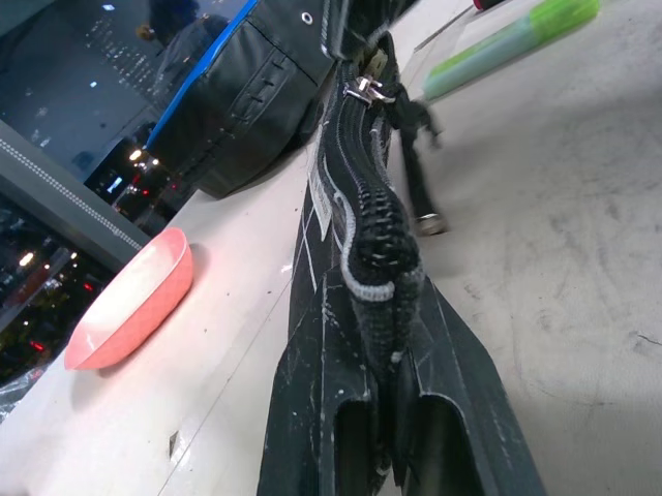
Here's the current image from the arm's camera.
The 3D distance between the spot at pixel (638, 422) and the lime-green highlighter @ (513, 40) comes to 24.2 centimeters.
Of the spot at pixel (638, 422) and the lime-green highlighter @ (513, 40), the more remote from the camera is the lime-green highlighter @ (513, 40).
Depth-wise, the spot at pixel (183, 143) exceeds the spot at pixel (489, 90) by 18.2 centimeters.
